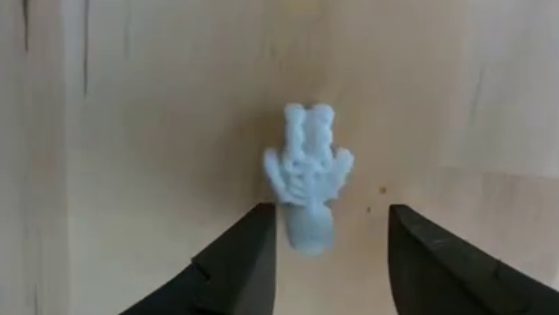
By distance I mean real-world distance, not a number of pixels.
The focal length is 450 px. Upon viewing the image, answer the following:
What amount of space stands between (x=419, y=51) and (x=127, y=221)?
0.083 metres

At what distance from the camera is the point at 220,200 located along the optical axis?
0.379ft

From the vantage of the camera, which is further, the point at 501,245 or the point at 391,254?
the point at 501,245

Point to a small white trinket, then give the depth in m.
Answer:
(306,178), 0.103 m

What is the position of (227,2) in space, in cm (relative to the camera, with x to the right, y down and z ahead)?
(-1.2, -3.5, 10.3)

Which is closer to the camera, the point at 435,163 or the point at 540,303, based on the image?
the point at 540,303

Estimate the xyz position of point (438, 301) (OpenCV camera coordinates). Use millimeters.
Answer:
(27, 25, 77)

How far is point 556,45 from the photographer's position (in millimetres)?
110

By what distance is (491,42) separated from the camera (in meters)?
0.109

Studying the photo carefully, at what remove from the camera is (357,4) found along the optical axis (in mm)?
104

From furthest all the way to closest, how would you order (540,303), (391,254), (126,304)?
(126,304) > (391,254) > (540,303)

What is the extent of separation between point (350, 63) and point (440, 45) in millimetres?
23

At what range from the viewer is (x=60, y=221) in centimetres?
11.5

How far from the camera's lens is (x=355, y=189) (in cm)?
11.7

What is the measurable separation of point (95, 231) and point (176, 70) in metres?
0.045

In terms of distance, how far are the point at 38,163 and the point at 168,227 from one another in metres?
0.034

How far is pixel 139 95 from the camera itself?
0.107 meters

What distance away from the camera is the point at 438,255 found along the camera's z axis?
0.078 meters
